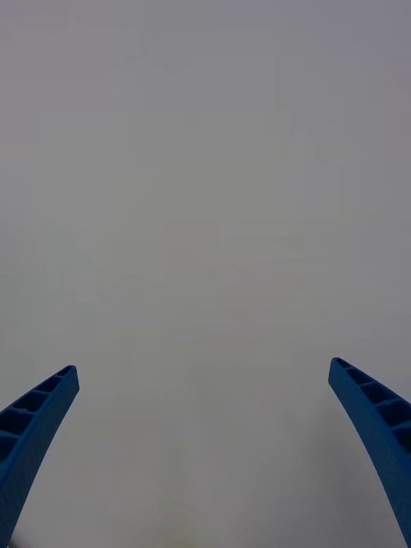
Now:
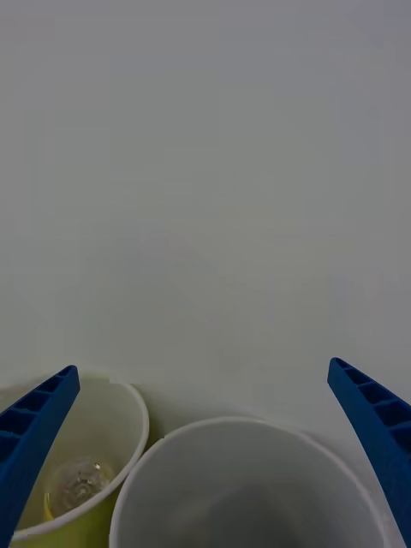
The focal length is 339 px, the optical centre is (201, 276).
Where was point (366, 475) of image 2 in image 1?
out of view
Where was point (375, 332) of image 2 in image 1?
out of view
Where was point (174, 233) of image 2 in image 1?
out of view
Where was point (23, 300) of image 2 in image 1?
[151, 420]
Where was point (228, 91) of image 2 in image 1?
out of view
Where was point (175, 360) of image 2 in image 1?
out of view
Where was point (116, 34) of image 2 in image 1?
out of view
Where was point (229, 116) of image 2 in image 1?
out of view
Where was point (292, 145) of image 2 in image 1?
out of view
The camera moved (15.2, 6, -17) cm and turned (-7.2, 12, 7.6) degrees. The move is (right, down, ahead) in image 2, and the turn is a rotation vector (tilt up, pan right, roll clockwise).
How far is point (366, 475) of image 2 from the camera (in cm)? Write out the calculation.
In image 1: out of view, so can't triangulate
Estimated depth ≈ 32.7 cm
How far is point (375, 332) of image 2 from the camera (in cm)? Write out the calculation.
In image 1: out of view, so can't triangulate
Estimated depth ≈ 28.3 cm
